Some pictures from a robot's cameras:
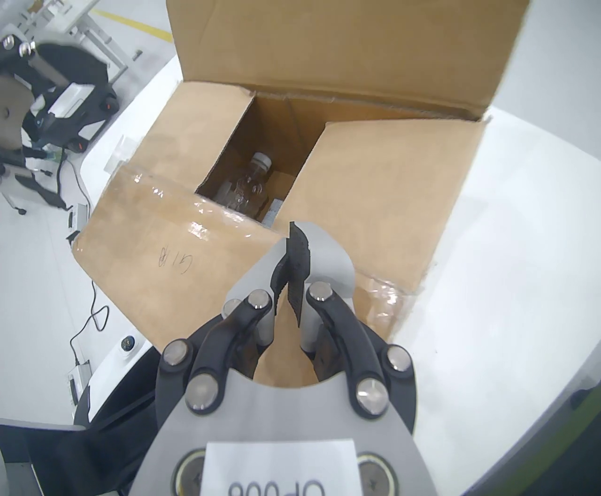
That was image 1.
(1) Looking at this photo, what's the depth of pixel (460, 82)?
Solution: ~13.5 cm
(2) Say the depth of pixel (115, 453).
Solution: ~55.0 cm
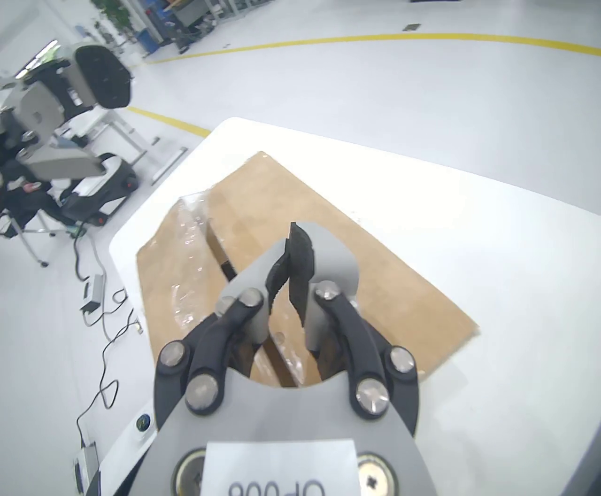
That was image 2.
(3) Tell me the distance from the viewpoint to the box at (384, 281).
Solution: ~17.2 cm
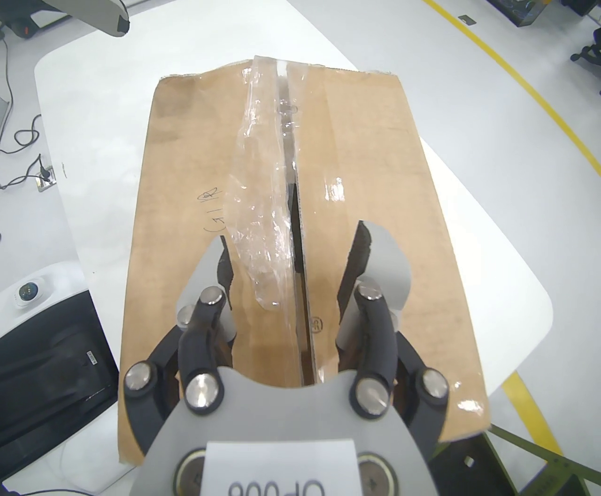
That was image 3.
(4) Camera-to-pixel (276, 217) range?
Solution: ~16.6 cm
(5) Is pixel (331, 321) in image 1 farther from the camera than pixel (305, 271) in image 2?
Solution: No
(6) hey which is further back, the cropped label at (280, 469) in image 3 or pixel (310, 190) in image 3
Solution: Pixel (310, 190) in image 3
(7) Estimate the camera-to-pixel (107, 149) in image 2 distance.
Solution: ~296.3 cm
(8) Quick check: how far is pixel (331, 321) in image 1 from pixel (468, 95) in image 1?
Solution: ~17.1 cm
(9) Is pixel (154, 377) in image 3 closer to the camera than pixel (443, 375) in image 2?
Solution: Yes
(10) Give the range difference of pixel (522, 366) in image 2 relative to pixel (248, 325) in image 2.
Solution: ~14.7 cm
